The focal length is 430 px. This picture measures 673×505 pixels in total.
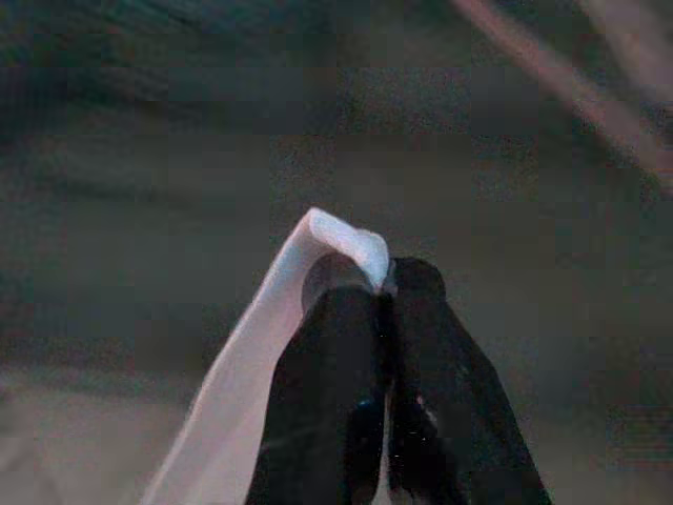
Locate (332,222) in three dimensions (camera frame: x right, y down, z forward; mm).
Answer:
(-1, -6, 92)

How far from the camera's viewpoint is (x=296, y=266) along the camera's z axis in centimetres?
9.6

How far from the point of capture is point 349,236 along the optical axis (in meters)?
0.090

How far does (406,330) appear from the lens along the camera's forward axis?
0.221ft

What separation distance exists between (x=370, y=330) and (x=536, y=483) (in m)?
0.031

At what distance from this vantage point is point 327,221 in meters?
0.092

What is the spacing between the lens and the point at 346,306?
72 mm

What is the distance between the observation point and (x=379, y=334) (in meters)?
0.073

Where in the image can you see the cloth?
(253, 368)

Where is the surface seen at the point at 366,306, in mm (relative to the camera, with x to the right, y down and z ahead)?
(5, 10, 73)

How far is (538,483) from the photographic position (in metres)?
0.059

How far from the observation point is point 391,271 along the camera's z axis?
0.085 metres
